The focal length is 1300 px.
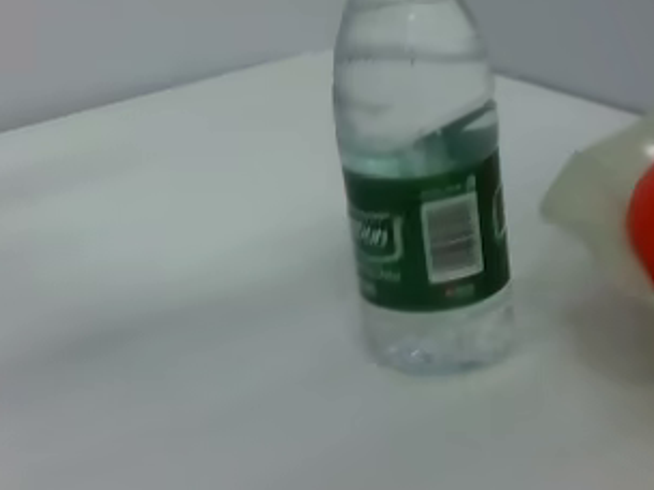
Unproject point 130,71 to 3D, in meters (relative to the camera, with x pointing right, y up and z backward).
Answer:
(-0.140, 0.123, -0.921)

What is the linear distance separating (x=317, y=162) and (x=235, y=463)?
308 millimetres

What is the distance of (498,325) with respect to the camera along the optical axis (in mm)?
495

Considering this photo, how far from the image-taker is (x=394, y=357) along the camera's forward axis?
498mm

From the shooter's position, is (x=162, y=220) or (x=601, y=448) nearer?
(x=601, y=448)

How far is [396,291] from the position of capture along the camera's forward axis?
48.3 centimetres

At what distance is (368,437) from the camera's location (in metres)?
0.465

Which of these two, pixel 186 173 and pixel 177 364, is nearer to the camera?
pixel 177 364

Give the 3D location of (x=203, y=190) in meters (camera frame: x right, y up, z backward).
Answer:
(-0.069, 0.031, -0.725)

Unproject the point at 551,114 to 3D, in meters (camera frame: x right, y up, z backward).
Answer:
(0.132, 0.077, -0.762)

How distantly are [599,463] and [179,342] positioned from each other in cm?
19.7

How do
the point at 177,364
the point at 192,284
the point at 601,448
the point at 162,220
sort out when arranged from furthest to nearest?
the point at 162,220, the point at 192,284, the point at 177,364, the point at 601,448

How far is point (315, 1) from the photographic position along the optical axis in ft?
3.170

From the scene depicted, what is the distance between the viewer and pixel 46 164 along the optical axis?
80.4 centimetres

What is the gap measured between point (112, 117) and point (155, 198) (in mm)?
180

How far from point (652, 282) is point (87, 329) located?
0.805 feet

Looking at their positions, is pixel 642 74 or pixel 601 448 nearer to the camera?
pixel 601 448

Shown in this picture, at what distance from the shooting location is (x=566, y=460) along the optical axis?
1.428ft

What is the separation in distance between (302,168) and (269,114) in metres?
0.111

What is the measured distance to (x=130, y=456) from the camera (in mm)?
476

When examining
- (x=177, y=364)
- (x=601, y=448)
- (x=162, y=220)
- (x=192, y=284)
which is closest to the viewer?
(x=601, y=448)

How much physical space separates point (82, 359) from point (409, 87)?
193 mm

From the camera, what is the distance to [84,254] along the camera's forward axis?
0.660 meters
